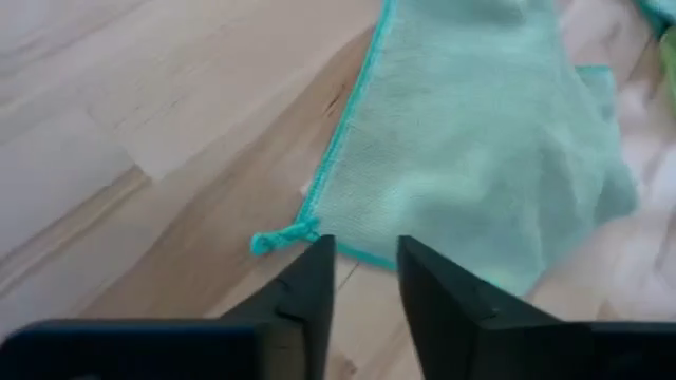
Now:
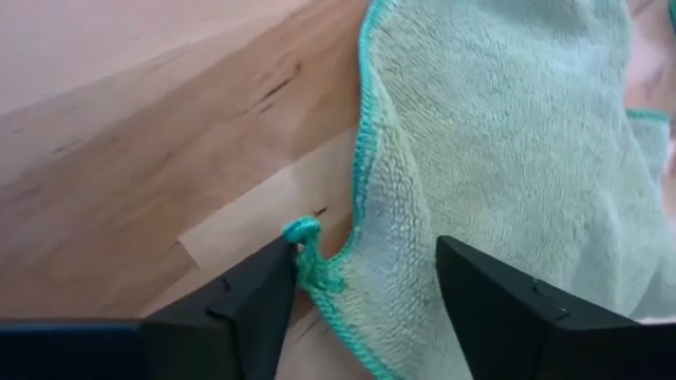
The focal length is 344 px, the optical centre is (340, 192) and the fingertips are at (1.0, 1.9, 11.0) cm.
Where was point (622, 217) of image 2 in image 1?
[574, 143]
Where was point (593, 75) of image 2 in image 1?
[532, 52]
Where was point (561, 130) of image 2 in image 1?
[513, 92]
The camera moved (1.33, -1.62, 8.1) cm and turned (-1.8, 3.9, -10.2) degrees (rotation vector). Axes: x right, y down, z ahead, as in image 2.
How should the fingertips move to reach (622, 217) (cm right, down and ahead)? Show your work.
Same point in image 1: (574, 143)
Lens distortion: small
Without the rotation = (574, 143) rotated by (1.8, -3.9, 10.2) degrees = (548, 173)
Shift in x = 548 - 622 = -74 px
Pixels from centre = 548 - 340 = 208 px
Depth = (focal length * move right - pixels from centre * move ahead) / shift = (344 * 1.33 - 208 * 8.1) / (-74) = (457.52 - 1684.8) / (-74) = -1227.28 / (-74) = 16.6 cm
Right of the camera: about 13.9 cm
Down from the camera: about 1.2 cm
Offset = (right, down, depth) - fingertips = (13.9, 1.2, 16.6) - (1.0, 1.9, 11.0) = (12.9, -0.7, 5.6) cm
Is that point where the fingertips would close? no
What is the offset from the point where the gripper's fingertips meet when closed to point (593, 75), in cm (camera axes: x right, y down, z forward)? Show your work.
Same point in image 1: (532, 52)
Lens distortion: small
Without the rotation = (532, 52) rotated by (1.8, -3.9, 10.2) degrees = (526, 78)
Shift in x = 526 - 593 = -67 px
Pixels from centre = 526 - 340 = 186 px
Depth = (focal length * move right - pixels from centre * move ahead) / shift = (344 * 1.33 - 186 * 8.1) / (-67) = (457.52 - 1506.6) / (-67) = -1049.08 / (-67) = 15.7 cm
Right of the camera: about 11.7 cm
Down from the camera: about -5.5 cm
Offset = (right, down, depth) - fingertips = (11.7, -5.5, 15.7) - (1.0, 1.9, 11.0) = (10.7, -7.4, 4.7) cm
Is that point where the fingertips would close? no
